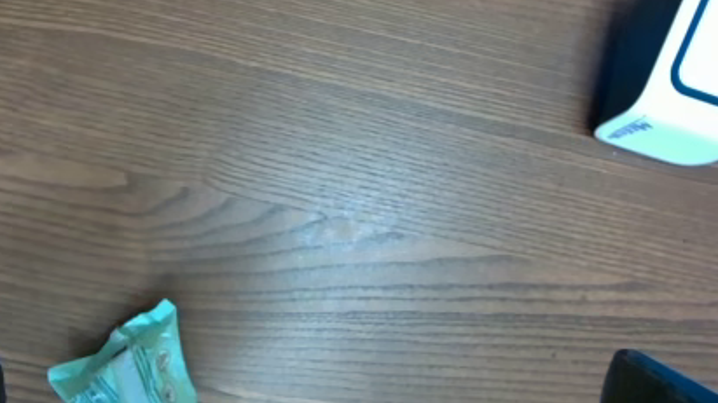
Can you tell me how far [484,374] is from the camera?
403 mm

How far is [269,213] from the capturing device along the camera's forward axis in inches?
14.75

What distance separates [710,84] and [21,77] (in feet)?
1.442

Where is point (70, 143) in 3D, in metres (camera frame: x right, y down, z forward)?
(-0.186, -0.037, 0.346)

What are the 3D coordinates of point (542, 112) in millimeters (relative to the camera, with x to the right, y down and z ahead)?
(132, -65, 429)

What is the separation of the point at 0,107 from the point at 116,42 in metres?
0.084

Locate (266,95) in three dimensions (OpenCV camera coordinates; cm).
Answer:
(-6.4, -7.3, 38.0)

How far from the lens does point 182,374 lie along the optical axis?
33.1cm

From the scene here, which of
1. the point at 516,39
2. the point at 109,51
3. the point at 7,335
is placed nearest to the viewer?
the point at 7,335

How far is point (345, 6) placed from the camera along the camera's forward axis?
0.399 metres

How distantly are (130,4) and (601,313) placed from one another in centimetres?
39.4

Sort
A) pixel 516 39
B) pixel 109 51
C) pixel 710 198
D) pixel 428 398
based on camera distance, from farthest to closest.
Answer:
pixel 710 198, pixel 516 39, pixel 428 398, pixel 109 51

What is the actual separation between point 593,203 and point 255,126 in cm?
25.0

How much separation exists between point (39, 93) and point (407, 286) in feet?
0.904

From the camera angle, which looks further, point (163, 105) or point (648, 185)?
point (648, 185)

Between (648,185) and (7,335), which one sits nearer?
(7,335)

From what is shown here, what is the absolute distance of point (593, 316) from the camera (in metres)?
0.426

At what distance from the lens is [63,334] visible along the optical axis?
0.337m

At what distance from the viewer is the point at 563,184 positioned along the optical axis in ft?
1.406

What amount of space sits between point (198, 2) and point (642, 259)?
0.367 metres

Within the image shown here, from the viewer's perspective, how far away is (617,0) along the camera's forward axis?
1.482 feet

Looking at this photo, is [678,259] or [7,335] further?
[678,259]

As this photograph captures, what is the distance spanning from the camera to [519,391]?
88mm
